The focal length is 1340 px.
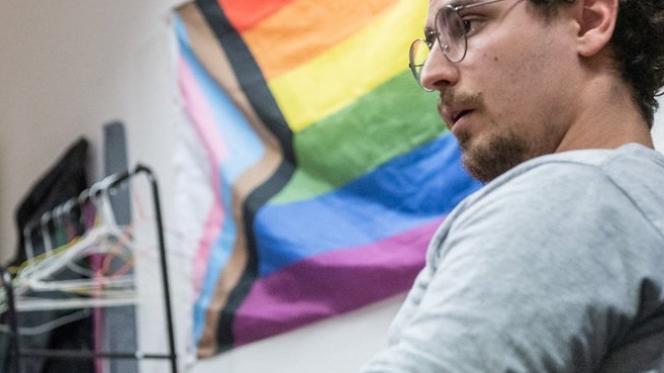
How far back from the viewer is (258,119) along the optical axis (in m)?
2.99

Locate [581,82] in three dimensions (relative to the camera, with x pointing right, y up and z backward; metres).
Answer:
(0.25, 0.10, -1.32)

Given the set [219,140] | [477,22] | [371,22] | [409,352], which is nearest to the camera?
[409,352]

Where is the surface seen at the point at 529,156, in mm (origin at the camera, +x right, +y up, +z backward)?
(192, 30, -1309)

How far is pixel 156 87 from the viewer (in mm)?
3545

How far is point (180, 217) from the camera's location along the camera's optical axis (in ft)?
10.8

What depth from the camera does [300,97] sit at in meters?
2.86

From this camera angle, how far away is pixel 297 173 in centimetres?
287

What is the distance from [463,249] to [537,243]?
6 centimetres

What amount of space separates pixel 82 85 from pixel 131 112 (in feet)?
1.21

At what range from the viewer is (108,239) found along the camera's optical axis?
11.3ft

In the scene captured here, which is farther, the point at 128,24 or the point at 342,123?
the point at 128,24

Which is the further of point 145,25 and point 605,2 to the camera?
point 145,25

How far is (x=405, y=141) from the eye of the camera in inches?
100

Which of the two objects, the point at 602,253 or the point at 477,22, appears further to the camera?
the point at 477,22

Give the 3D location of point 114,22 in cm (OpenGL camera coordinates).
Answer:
(-62, 47, -381)

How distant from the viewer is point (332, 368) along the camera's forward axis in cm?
281

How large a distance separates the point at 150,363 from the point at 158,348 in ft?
0.15

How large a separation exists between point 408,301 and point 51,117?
3.14 meters

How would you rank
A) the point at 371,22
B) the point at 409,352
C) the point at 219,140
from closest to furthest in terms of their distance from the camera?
the point at 409,352, the point at 371,22, the point at 219,140

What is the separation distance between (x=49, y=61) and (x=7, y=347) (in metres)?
0.99

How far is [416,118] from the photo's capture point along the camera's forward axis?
252cm

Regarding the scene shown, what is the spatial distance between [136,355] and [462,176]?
38.1 inches
